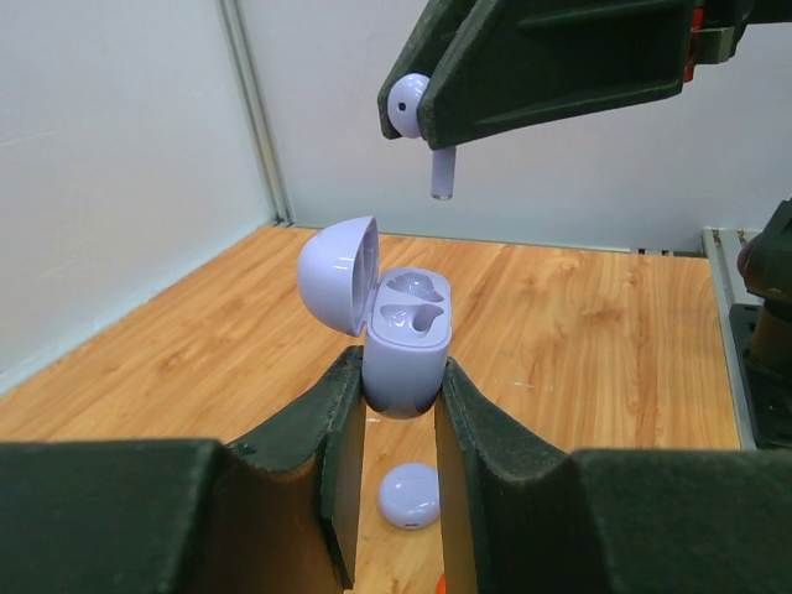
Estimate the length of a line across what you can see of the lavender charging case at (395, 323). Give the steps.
Physical size ≈ 4.7 cm
Opposite edges: (333, 225), (438, 390)
Apparent size = √((438 - 333)² + (390 - 225)²) = 196 px
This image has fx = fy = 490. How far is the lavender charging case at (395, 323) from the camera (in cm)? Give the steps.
Depth = focal length × physical size / apparent size = 490 × 4.7 / 196 = 11.8 cm
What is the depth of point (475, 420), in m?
0.09
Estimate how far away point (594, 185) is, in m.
0.71
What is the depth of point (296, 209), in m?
0.96
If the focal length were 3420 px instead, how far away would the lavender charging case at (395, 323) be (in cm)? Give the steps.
Depth = focal length × physical size / apparent size = 3420 × 4.7 / 196 = 82.0 cm
